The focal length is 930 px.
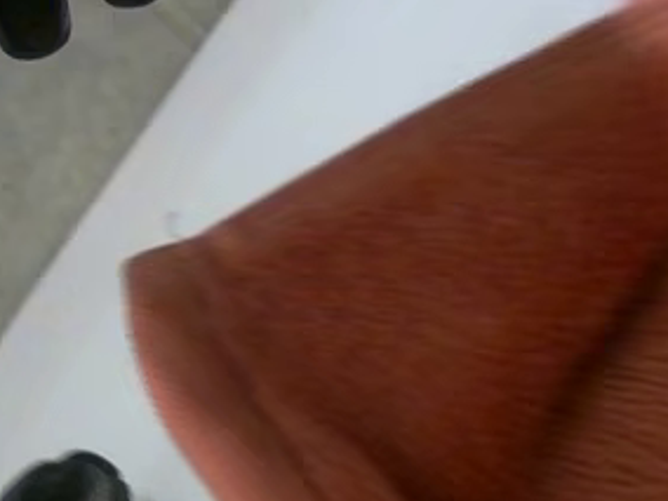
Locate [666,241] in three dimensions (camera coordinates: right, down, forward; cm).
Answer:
(5.7, -0.1, 16.1)

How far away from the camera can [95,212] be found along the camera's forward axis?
0.569 m

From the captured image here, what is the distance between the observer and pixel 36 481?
0.754 ft

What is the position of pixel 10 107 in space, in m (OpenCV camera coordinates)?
(-0.197, -0.087, 0.564)

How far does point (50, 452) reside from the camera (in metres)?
0.359

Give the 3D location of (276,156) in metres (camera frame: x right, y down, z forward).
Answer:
(-0.023, -0.036, 0.366)

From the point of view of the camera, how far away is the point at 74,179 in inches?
23.00

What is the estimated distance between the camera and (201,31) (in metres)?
0.618

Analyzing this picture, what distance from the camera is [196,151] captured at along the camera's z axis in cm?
46.7

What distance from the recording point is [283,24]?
48.5cm

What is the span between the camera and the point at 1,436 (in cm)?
43.3

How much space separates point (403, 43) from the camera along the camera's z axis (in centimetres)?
33.8
